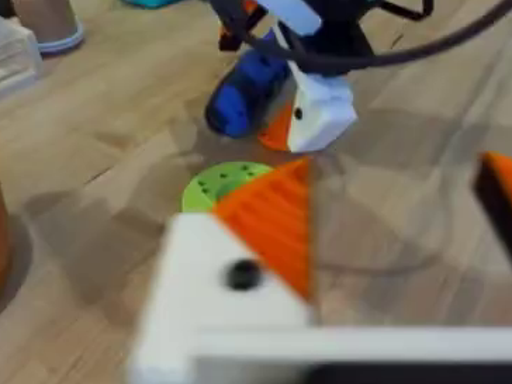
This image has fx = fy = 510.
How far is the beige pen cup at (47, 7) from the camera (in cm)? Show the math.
True span ≈ 5.6 cm
Edges: (19, 17), (70, 1)
Span in the image = √((70 − 19)² + (17 − 1)²) = 53 px
Distance from the camera = focal length × true span ÷ span in the image = 510 × 5.6 ÷ 53 = 53.9 cm
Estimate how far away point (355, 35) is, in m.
0.39
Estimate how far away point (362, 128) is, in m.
0.49
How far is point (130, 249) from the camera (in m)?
0.36
